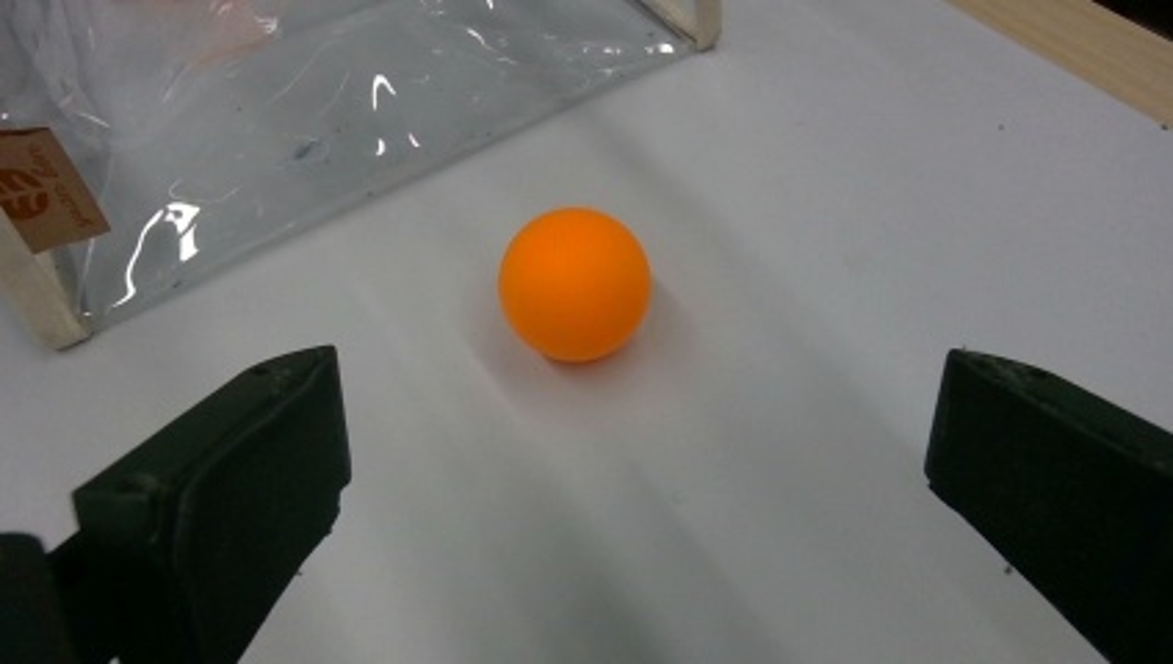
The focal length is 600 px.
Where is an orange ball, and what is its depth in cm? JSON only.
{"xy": [576, 269], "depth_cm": 14.2}
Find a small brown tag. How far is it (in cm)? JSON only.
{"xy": [45, 200], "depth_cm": 15.3}
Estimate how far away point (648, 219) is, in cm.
19.6
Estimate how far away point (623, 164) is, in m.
0.209
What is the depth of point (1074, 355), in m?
0.170
